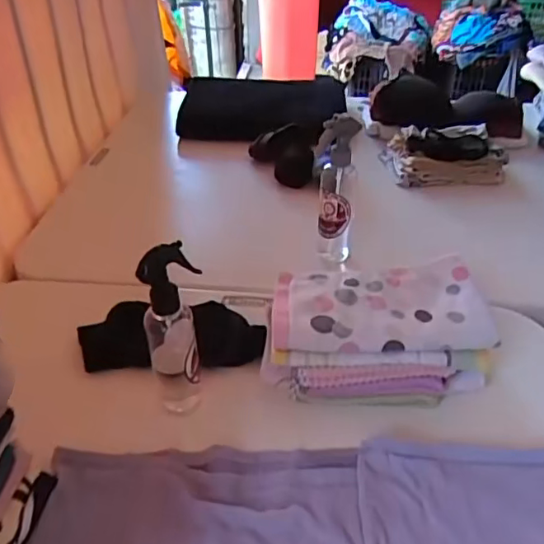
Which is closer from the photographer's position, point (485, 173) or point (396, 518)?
point (396, 518)

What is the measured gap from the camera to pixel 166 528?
0.477 m

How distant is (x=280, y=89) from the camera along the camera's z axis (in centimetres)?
118.8

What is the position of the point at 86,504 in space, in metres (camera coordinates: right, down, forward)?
(-0.166, 0.208, 0.501)

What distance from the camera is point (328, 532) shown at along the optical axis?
0.483 metres

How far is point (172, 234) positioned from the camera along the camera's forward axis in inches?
42.11

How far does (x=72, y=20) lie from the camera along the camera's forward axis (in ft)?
3.379

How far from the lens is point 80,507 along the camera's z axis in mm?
498

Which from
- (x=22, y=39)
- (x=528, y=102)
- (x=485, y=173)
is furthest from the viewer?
(x=528, y=102)

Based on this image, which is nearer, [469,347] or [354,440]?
[469,347]

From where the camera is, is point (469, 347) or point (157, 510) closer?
point (157, 510)

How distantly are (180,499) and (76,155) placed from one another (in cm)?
74.8

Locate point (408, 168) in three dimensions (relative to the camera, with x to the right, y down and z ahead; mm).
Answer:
(239, -181, 975)

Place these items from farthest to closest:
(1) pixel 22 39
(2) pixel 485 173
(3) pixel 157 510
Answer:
(2) pixel 485 173 → (1) pixel 22 39 → (3) pixel 157 510

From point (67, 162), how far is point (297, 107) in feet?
1.596

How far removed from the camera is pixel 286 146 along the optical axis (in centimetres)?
102.5

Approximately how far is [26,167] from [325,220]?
0.505m

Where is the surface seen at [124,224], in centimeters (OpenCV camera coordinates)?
(-27.7, -8.9, 104.5)

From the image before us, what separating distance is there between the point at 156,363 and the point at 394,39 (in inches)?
99.22

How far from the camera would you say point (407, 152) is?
3.243 ft

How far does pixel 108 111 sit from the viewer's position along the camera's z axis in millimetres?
1173

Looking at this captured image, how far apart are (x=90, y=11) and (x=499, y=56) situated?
2.090 metres

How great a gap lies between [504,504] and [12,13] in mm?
920
